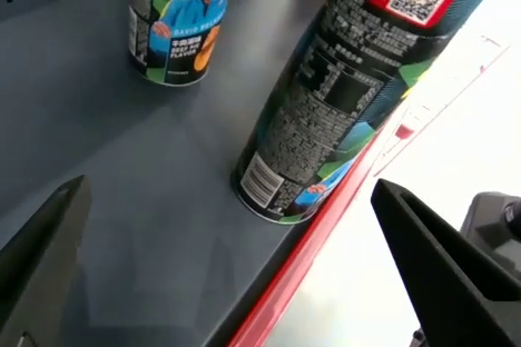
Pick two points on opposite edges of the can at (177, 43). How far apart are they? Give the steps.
Actual span ≈ 6.2 cm
Edge pixels: (129, 43), (215, 43)
Span in the image = 215 - 129 = 86 px
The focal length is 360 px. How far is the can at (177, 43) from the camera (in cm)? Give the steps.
Distance = focal length * actual span / span in the image = 360 * 6.2 / 86 = 26.0 cm
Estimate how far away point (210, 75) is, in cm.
30.5
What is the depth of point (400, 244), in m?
0.11
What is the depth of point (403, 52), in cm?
13.9
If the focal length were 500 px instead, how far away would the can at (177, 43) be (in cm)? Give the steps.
Distance = focal length * actual span / span in the image = 500 * 6.2 / 86 = 36.0 cm
